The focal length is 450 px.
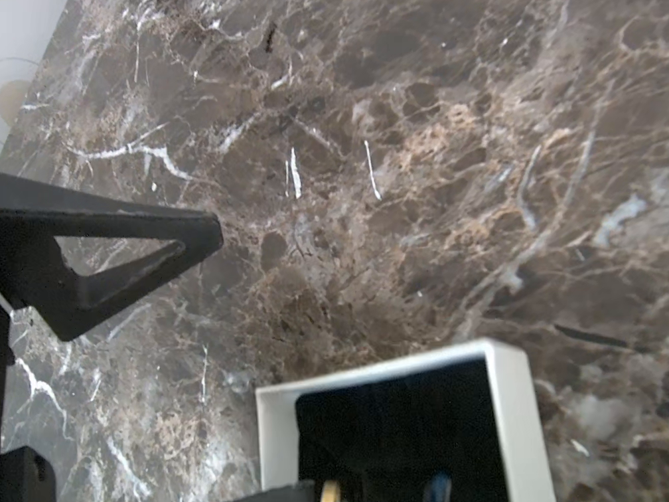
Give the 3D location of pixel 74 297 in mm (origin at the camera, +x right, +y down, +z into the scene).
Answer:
(-101, 17, 170)

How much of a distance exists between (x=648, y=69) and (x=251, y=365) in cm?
16.5

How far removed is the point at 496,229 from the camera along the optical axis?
0.474ft

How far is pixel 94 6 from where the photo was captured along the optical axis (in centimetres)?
45.5

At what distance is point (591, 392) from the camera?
0.380 feet

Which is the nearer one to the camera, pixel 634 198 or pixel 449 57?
pixel 634 198

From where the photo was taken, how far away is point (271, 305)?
0.625 feet

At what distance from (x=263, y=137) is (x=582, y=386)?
175 millimetres

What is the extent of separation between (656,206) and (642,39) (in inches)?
1.97

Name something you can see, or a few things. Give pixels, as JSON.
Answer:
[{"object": "ring", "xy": [329, 497]}]

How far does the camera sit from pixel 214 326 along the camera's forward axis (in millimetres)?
207

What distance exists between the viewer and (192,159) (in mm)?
263

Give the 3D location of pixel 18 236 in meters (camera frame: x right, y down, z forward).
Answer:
(-0.103, -0.004, 0.143)

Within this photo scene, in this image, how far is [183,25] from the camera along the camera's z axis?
323 mm

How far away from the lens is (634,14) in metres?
0.142

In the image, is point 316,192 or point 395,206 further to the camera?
point 316,192

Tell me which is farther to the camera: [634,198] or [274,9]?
[274,9]

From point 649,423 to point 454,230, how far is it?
0.073 m
